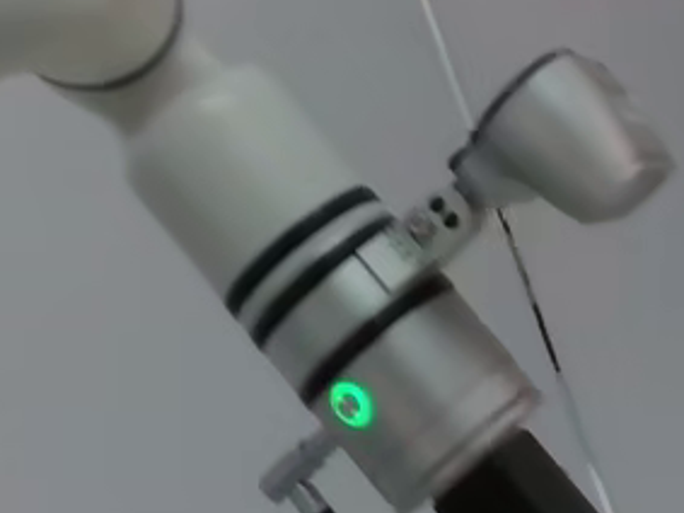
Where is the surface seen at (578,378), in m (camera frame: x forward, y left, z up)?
(1.032, -0.169, -0.087)

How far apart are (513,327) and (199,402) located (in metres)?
0.23

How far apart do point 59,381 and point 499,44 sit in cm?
37.2

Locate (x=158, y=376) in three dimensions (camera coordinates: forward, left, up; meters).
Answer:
(0.994, 0.124, -0.081)

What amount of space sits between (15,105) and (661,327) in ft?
1.47

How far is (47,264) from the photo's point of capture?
98.3cm

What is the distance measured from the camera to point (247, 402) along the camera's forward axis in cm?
100.8

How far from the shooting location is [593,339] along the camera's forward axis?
998 mm

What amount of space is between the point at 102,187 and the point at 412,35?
248 mm

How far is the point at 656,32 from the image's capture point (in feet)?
2.78

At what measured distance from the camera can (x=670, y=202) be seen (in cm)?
87.9

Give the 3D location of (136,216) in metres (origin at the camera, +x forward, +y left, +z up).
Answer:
(1.001, 0.139, 0.027)

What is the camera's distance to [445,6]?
3.419 ft

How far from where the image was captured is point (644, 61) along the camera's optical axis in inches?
34.00

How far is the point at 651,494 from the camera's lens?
3.249 feet

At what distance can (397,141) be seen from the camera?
1052 millimetres
